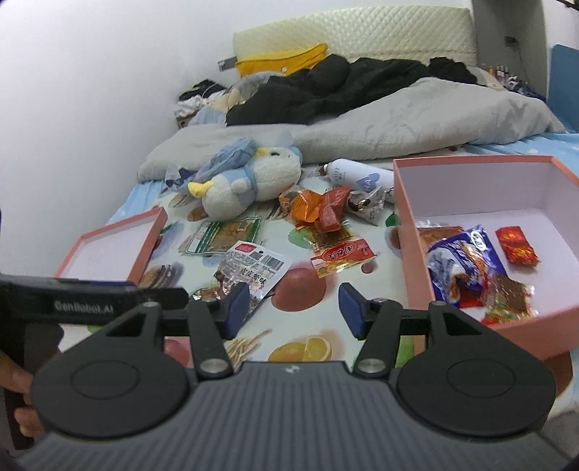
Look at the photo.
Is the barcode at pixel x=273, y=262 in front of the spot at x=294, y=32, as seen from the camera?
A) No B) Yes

B

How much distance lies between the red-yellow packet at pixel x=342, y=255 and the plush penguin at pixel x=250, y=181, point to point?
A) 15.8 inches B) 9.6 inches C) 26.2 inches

B

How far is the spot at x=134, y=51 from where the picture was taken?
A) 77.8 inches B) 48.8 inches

B

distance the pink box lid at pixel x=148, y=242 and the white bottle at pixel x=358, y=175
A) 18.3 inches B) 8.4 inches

A

